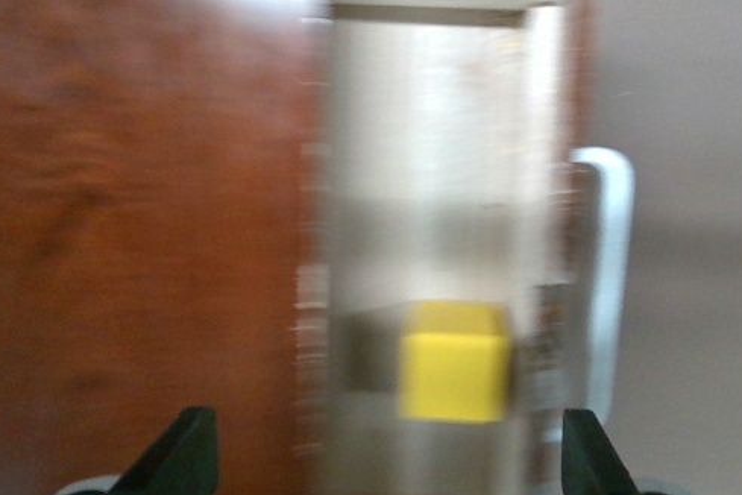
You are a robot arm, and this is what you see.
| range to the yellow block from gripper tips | 14.8 cm. |
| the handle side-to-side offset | Right: 11.3 cm. |
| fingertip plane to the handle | 19.4 cm. |
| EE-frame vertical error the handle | Up: 7.0 cm. |
